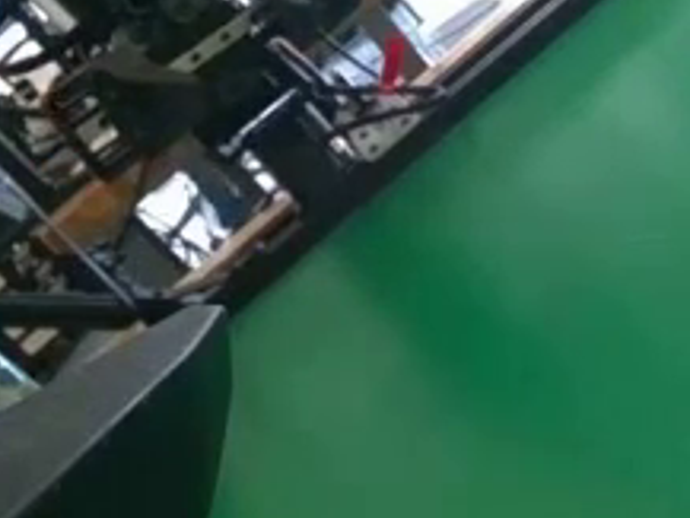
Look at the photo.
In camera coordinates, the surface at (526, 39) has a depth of 29.5 in.
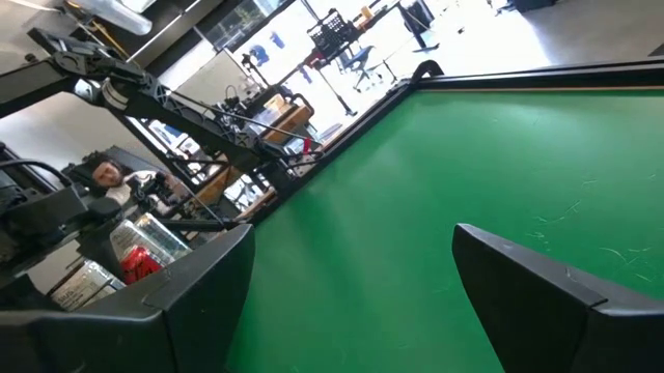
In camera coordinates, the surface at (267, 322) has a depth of 17.5 in.
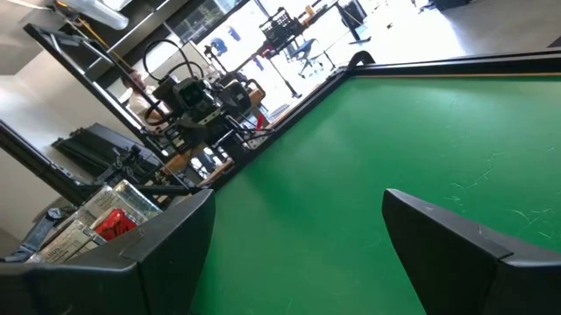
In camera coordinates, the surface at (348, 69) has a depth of 30.0 in.
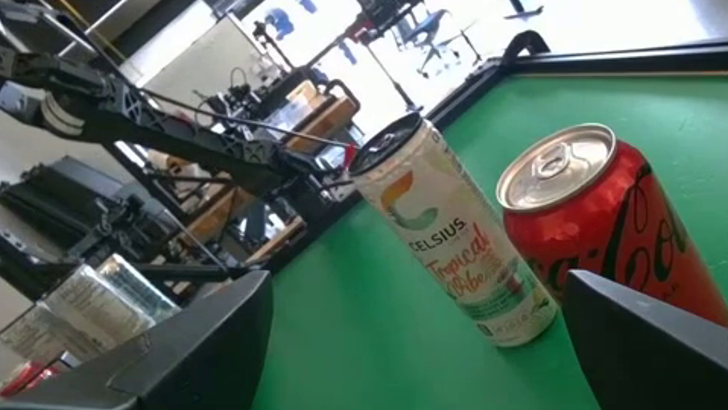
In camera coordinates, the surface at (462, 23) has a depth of 145.8 in.
